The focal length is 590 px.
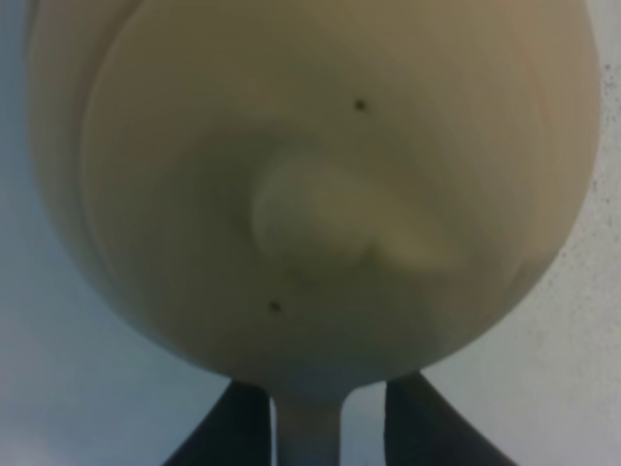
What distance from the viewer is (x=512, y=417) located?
7.28 inches

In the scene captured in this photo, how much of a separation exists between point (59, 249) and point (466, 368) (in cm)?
12.3

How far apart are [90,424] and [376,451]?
9.4cm

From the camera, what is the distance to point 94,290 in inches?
6.77

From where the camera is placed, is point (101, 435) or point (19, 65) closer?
point (19, 65)

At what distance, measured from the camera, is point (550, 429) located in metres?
0.186

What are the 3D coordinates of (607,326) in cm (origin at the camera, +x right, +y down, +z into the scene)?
(8.5, 2.8, 17.0)

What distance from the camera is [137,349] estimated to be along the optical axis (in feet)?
0.599

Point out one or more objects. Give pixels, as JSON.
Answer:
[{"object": "teapot", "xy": [310, 194]}]

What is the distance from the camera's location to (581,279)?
0.164 metres

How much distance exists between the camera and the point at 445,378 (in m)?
0.179

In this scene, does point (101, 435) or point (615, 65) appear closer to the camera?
point (615, 65)

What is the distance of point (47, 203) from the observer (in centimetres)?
15.7

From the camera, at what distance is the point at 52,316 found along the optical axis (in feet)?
0.584

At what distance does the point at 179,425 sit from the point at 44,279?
6.4 centimetres

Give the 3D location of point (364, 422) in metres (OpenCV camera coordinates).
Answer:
(0.017, 0.061, 0.187)

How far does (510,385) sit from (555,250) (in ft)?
0.160
